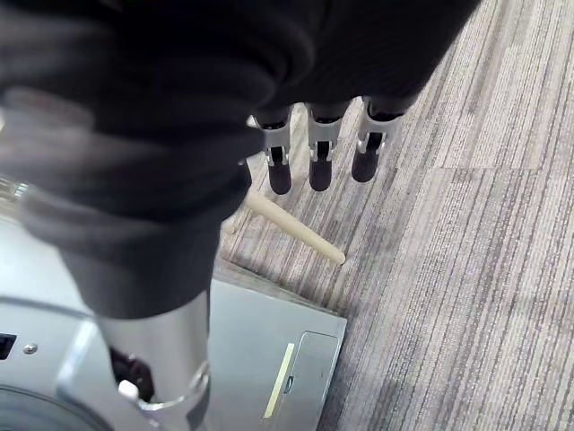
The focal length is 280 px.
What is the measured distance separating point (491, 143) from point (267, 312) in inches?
17.66

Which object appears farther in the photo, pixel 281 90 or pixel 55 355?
pixel 55 355

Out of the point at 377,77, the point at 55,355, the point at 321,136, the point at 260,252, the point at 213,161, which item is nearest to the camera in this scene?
the point at 213,161

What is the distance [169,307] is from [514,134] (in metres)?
0.575

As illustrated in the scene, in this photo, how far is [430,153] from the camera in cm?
52.1

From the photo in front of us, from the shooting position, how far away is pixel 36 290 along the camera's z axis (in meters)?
0.198

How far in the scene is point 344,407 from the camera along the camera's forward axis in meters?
0.436

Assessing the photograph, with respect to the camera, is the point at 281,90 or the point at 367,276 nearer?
the point at 281,90

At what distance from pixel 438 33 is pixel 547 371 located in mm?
433

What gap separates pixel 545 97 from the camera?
433 millimetres

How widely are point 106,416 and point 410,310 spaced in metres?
0.400

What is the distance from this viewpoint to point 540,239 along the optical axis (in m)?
0.373

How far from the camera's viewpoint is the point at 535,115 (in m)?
0.432

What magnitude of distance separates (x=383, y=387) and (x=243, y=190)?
0.457 metres

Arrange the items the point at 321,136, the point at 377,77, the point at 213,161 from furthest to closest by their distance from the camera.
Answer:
the point at 321,136, the point at 377,77, the point at 213,161

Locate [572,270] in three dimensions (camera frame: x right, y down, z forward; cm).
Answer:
(36.5, 5.1, 34.1)

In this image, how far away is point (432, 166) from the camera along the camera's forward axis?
506mm

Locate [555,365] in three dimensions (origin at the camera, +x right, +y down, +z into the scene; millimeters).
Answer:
(323, 156, 319)

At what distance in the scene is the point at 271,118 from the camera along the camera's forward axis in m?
0.131

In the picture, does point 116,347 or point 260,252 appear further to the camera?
point 260,252

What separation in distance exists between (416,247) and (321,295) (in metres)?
0.189

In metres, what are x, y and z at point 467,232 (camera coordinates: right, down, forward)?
(0.292, 0.004, 0.428)

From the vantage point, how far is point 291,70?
59 mm
